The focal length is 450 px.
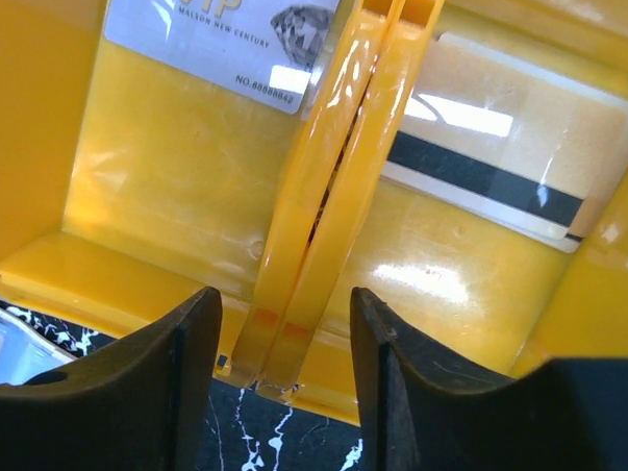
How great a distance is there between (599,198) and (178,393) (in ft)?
0.58

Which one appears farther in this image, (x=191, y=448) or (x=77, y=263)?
(x=77, y=263)

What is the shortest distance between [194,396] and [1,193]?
109mm

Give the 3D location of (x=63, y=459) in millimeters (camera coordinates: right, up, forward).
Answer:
(-31, -28, 55)

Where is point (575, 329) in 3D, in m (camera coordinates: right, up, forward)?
(0.105, -0.038, 0.181)

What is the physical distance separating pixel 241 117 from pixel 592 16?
13.8 cm

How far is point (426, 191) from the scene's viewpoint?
0.19 metres

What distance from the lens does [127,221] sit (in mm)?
203

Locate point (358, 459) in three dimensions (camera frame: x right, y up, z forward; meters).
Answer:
(0.023, -0.115, 0.230)

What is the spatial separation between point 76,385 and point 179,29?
0.16m

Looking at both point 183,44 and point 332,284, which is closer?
point 332,284

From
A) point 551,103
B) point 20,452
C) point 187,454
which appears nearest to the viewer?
point 20,452

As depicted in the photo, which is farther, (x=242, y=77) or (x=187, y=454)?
(x=242, y=77)

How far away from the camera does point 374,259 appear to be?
0.655 ft

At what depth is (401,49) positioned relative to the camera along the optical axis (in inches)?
4.30

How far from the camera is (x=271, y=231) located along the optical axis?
0.13m

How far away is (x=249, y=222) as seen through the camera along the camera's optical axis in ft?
0.66

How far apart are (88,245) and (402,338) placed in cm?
16.1

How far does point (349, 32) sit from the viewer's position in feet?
0.36

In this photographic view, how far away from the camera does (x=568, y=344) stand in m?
0.18

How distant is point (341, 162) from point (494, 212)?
0.331 ft

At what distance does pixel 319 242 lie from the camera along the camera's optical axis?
4.83 inches

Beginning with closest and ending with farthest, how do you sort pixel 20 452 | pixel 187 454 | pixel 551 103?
pixel 20 452, pixel 187 454, pixel 551 103
